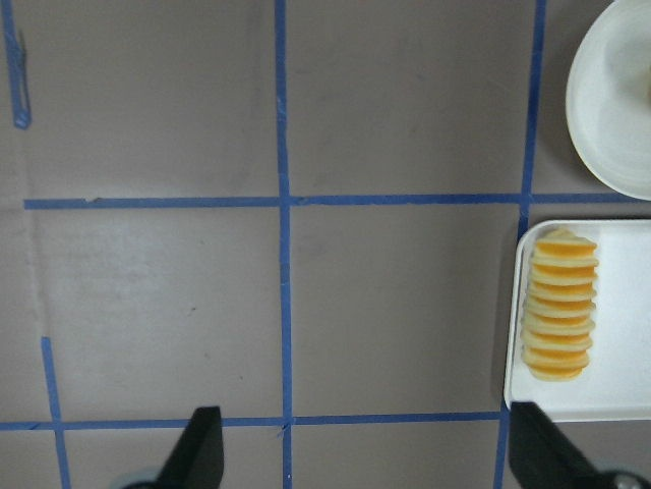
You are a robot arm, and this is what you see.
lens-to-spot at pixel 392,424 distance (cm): 51.6
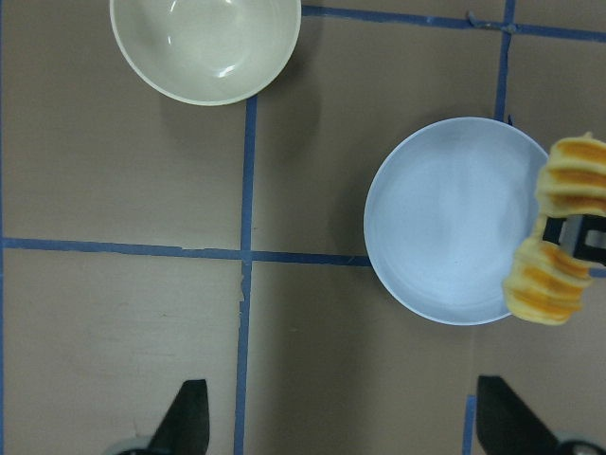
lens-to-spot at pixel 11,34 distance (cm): 40.6
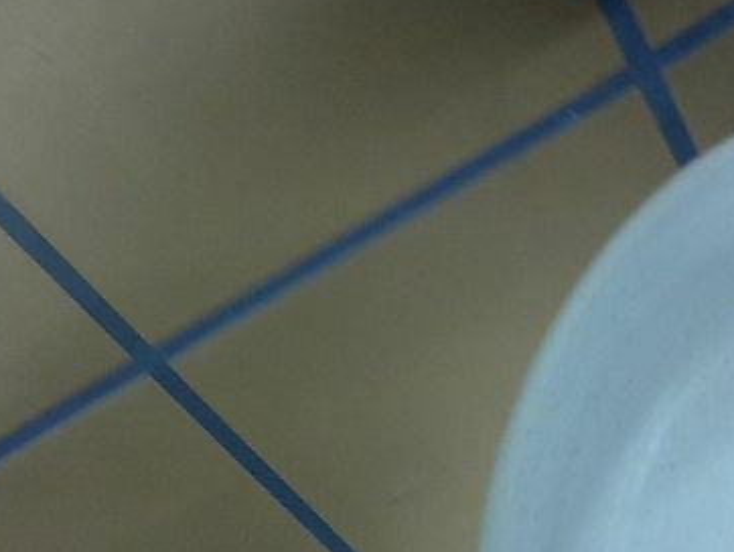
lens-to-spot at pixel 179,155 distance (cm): 36.8
